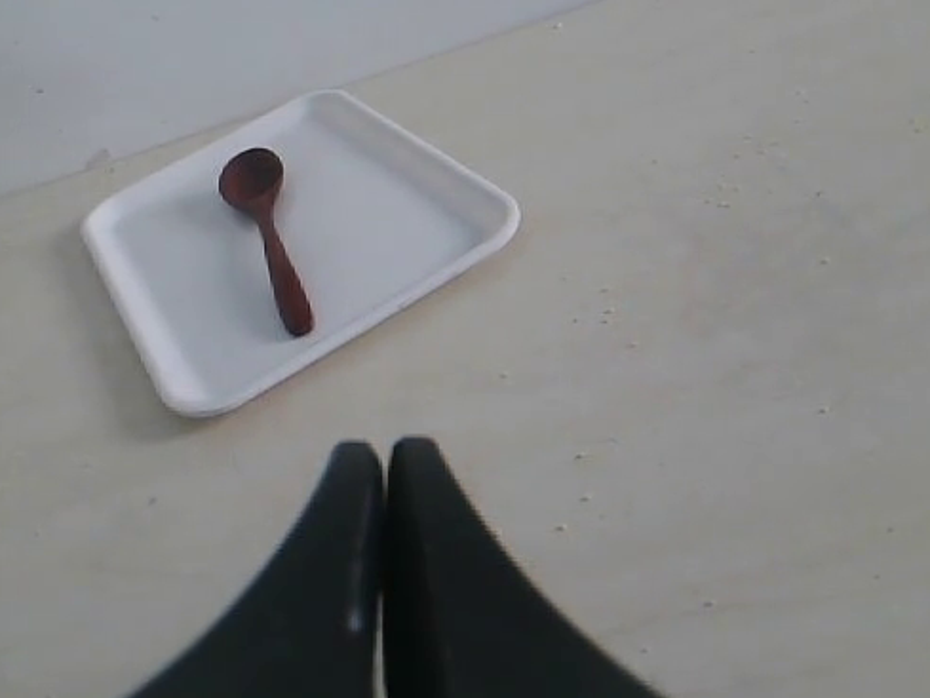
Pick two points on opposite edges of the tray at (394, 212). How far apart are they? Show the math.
Physical size ≈ 20.0 cm
Edges: (126, 327), (443, 154)
Apparent size = sqrt((443 - 126)^2 + (327 - 154)^2) = 361 px
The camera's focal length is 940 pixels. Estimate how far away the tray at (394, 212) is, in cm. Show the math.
Distance = focal length * physical size / apparent size = 940 * 20.0 / 361 = 52.1 cm
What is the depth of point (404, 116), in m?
0.618
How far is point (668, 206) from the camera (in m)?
0.453
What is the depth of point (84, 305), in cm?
54.4
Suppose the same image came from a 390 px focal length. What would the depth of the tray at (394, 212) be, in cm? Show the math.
Distance = focal length * physical size / apparent size = 390 * 20.0 / 361 = 21.6 cm
